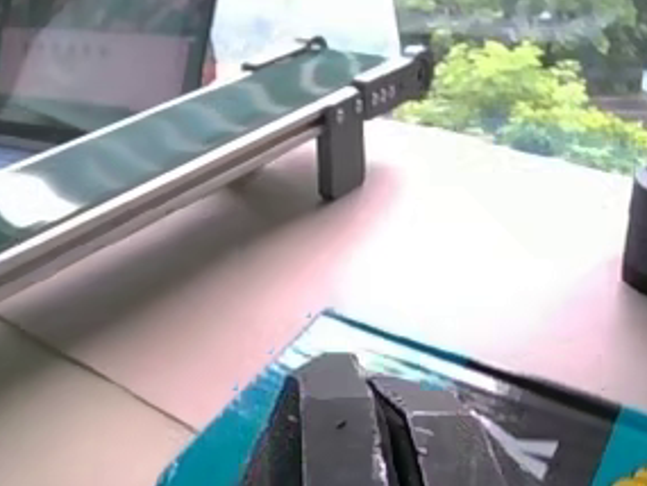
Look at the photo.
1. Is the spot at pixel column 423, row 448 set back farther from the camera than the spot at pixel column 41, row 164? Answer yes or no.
no
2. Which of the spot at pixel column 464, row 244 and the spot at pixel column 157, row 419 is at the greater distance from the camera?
the spot at pixel column 464, row 244
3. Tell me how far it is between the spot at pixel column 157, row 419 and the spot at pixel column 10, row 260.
9.8cm
